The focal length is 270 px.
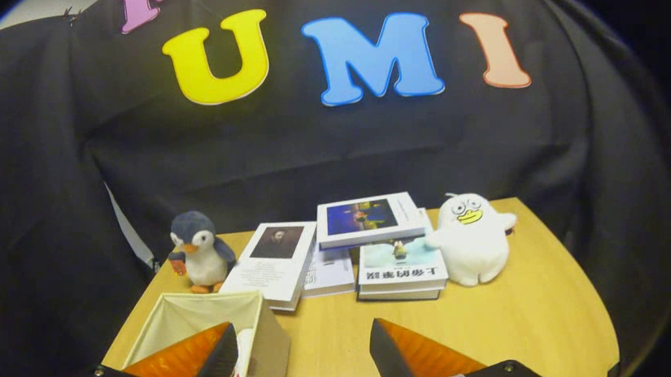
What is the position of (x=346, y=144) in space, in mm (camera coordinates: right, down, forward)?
(35, -149, 772)

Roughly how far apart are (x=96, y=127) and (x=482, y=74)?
1340 mm

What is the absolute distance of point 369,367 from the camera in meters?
0.341

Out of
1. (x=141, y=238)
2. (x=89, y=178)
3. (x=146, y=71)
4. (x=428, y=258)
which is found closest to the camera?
(x=428, y=258)

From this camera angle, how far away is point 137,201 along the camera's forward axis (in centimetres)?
86.0

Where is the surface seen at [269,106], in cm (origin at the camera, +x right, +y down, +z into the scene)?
(-18.0, -27.7, 72.1)

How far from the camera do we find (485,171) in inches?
30.67

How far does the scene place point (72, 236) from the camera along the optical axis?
590 mm

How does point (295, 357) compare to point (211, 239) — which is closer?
point (295, 357)

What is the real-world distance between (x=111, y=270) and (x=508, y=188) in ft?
5.070

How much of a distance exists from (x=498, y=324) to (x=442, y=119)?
61.8cm

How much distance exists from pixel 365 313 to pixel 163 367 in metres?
0.453

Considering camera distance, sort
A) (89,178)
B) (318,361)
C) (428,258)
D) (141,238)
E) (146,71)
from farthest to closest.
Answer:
(141,238), (89,178), (146,71), (428,258), (318,361)

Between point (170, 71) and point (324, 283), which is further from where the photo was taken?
point (170, 71)

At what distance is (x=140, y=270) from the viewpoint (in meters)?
0.901

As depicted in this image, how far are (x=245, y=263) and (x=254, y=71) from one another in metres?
0.596

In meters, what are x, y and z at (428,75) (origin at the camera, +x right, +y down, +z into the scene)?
(0.269, -0.374, 0.665)

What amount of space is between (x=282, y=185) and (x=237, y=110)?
1.002 ft

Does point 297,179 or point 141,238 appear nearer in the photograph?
point 297,179

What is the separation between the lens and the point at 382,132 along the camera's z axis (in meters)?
0.752

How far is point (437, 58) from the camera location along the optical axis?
2.096 ft

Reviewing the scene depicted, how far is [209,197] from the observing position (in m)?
0.855

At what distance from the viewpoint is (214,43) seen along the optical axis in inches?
24.39
